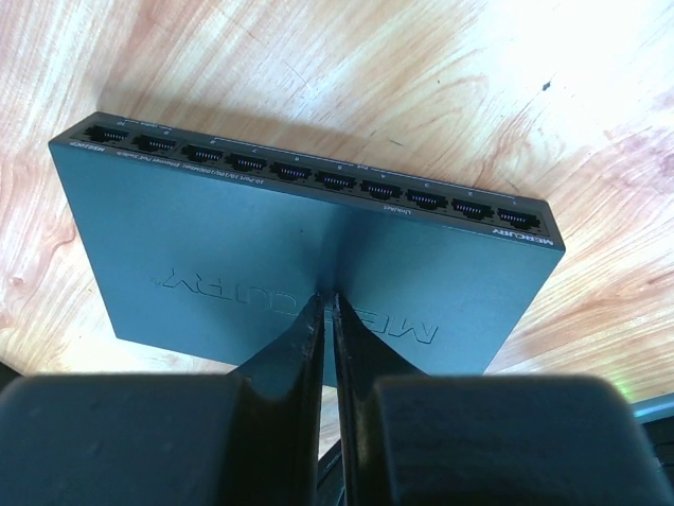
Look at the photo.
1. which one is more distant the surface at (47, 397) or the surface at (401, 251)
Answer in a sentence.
From the camera's viewpoint, the farther of the surface at (47, 397) and the surface at (401, 251) is the surface at (401, 251).
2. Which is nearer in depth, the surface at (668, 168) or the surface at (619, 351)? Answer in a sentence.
Of the surface at (668, 168) and the surface at (619, 351), the shallower in depth is the surface at (668, 168).
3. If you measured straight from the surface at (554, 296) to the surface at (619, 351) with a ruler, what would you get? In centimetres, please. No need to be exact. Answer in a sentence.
As the crow flies, the surface at (554, 296) to the surface at (619, 351) is 5 cm.
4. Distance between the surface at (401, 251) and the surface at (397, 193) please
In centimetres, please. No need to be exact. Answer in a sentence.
The segment joining the surface at (401, 251) and the surface at (397, 193) has a length of 2 cm.
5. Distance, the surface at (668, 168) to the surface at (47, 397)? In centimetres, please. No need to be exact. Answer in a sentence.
The surface at (47, 397) lies at a distance from the surface at (668, 168) of about 16 cm.
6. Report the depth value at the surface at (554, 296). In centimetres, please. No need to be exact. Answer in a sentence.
The surface at (554, 296) sits 16 cm from the camera.
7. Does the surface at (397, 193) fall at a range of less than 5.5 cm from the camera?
no
